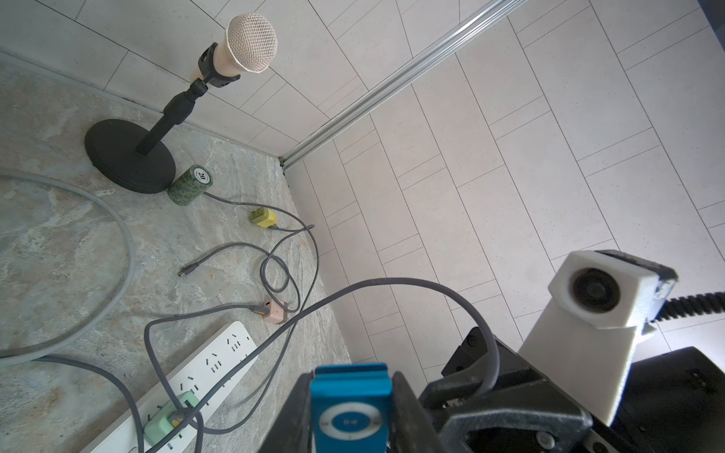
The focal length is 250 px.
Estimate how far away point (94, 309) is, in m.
0.293
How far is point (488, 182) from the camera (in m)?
0.621
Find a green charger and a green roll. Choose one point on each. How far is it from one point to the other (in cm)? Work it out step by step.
Green charger: pixel (166, 421), depth ≈ 25.5 cm
Green roll: pixel (190, 185), depth ≈ 40.7 cm
Gap across the image ≈ 26.2 cm
Depth gap = 40.7 − 25.5 = 15.2 cm
Total distance = √(gap across the image² + depth gap²) = √(26.2² + 15.2²) = 30.3 cm
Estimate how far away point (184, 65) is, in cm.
43.5
